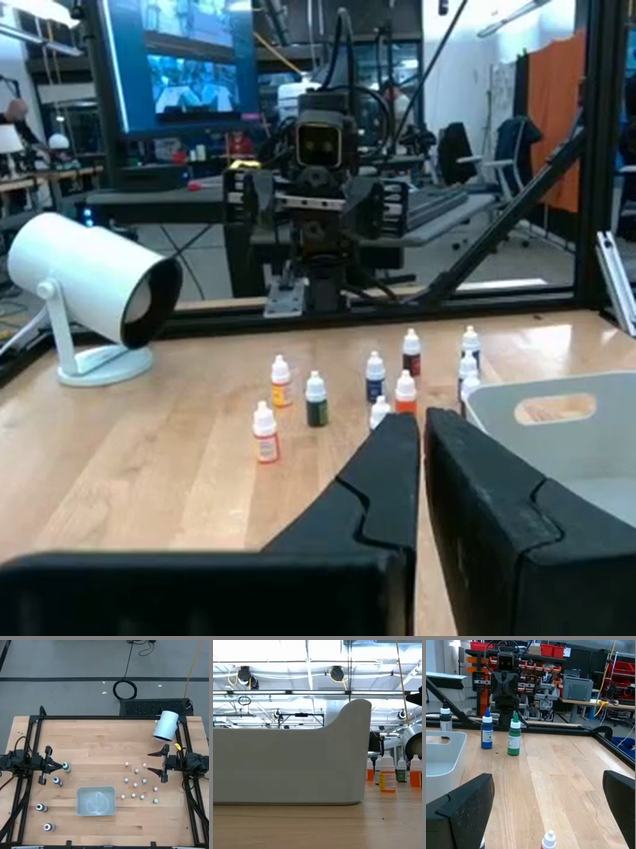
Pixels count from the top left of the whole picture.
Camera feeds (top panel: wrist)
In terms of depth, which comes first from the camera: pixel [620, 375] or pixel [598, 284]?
pixel [620, 375]
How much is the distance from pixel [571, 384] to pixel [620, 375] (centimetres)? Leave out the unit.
3.3
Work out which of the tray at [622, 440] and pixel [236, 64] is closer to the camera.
tray at [622, 440]
